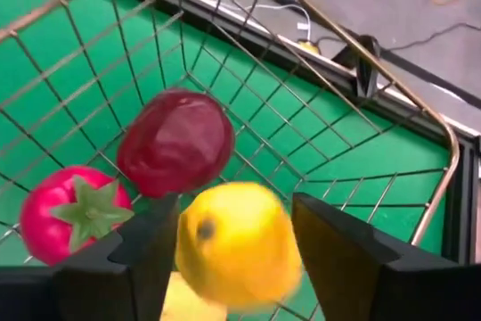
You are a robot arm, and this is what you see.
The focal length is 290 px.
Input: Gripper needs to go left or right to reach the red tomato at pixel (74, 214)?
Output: Left, judging by the image.
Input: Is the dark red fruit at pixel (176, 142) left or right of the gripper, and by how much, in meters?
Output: About 0.036 m to the left.
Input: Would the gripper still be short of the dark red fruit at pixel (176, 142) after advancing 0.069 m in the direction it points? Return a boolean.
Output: True
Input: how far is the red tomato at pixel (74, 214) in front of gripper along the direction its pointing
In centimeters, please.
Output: Looks like 5.2 cm.
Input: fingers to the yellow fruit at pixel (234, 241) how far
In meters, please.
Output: 0.016 m in a straight line.
